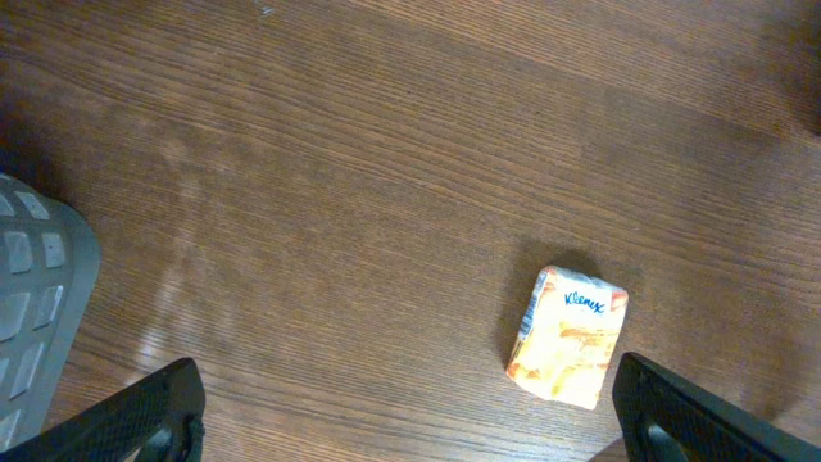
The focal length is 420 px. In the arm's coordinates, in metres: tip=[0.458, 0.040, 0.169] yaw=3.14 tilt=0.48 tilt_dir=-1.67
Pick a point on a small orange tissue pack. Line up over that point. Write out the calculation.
Small orange tissue pack: at (574, 316)
Spot straight below the gripper: (397, 290)
Error right in the image ≈ 0.106 m
Error up in the image ≈ -0.013 m
Image right, in the arm's axes = (cos(yaw), sin(yaw)) = (cos(3.14), sin(3.14)) = (-1.000, 0.002)
Image up, in the arm's axes = (-sin(yaw), cos(yaw)) = (-0.002, -1.000)
Move = error right × image right + error up × image up = 0.106 × (-1.000, 0.002) + (-0.013) × (-0.002, -1.000) = (-0.106, 0.013) m
Target = tip + move = (0.458, 0.040) + (-0.106, 0.013) = (0.352, 0.053) m
Length of the move = √((-0.106)² + 0.013²) = 0.107 m
Lined up already (within 0.02 m)? 0.107 ≥ 0.02, so no
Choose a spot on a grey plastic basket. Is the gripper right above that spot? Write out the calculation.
Grey plastic basket: at (49, 249)
Spot straight below the gripper: (397, 290)
Error right in the image ≈ -0.175 m
Error up in the image ≈ 0.027 m
Image right, in the arm's axes = (cos(yaw), sin(yaw)) = (cos(3.14), sin(3.14)) = (-1.000, 0.002)
Image up, in the arm's axes = (-sin(yaw), cos(yaw)) = (-0.002, -1.000)
Move = error right × image right + error up × image up = -0.175 × (-1.000, 0.002) + 0.027 × (-0.002, -1.000) = (0.175, -0.027) m
Target = tip + move = (0.458, 0.040) + (0.175, -0.027) = (0.633, 0.013) m
Length of the move = √(0.175² + (-0.027)²) = 0.177 m
Lined up (within 0.02 m)? 0.177 ≥ 0.02, so no
